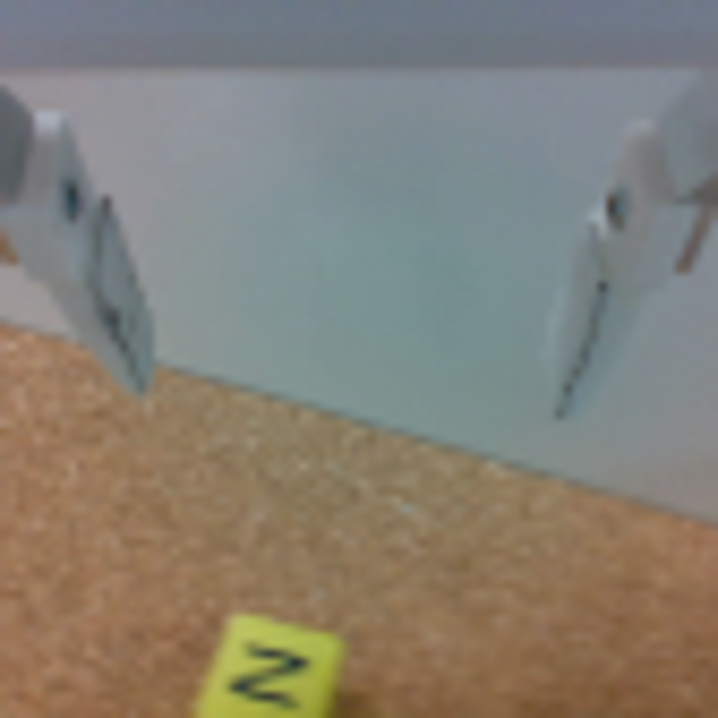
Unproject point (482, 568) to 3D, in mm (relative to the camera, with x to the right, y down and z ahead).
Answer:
(44, 79, 341)

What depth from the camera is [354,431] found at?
0.385 meters

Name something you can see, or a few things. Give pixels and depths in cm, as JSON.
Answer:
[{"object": "yellow cube", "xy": [269, 670], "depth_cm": 27.1}]

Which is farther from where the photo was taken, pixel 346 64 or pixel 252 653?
pixel 346 64

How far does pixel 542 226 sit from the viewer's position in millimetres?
515

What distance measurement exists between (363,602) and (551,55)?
1.641 feet

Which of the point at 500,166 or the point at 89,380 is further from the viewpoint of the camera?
the point at 500,166

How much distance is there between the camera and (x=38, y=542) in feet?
1.091

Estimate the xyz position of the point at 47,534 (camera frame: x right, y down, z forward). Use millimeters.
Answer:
(-119, 64, 335)

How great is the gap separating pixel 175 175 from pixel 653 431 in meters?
0.298

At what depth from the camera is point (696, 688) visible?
314 millimetres

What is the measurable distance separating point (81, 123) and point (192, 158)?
2.96 inches

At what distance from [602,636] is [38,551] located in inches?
8.11

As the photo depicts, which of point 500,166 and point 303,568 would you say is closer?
point 303,568

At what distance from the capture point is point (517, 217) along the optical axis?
0.519 meters

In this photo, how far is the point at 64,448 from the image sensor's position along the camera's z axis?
365mm

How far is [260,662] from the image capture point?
10.73 inches

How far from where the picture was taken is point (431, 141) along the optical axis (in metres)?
0.575
